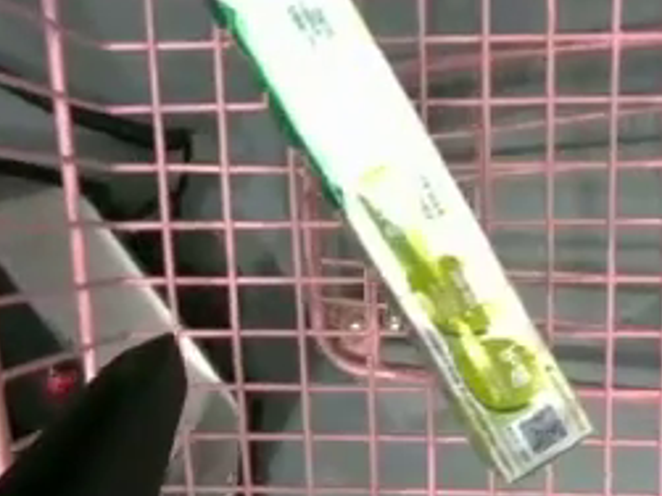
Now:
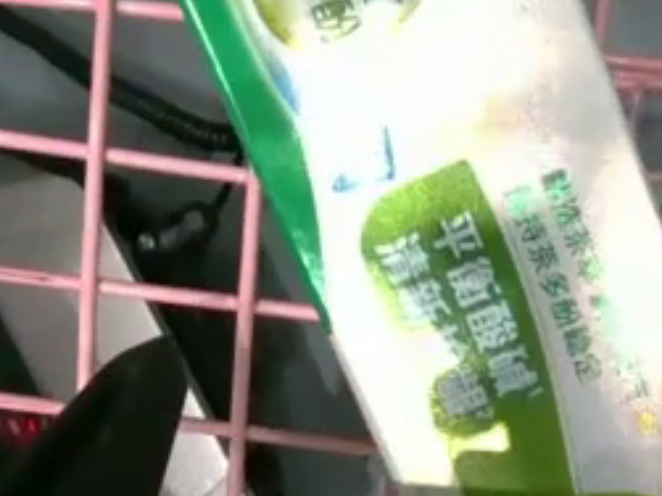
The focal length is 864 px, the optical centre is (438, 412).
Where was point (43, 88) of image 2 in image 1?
[7, 119]
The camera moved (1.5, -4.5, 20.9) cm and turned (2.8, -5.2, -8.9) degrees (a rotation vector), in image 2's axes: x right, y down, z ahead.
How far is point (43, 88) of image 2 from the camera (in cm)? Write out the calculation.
Same point in image 1: (7, 119)
Lens distortion: small
Corrected for the turn = (7, 119) rotated by (-2.8, 5.2, 8.9) degrees = (151, 121)
Shift in x = 151 - 43 = 108 px
Pixels from centre = 151 - 438 = -287 px
Depth = (focal length * move right - pixels from centre * move ahead) / shift = (864 * 1.5 - (-287) * 20.9) / 108 = (1296 - (-5998.3)) / 108 = 7294.3 / 108 = 67.5 cm
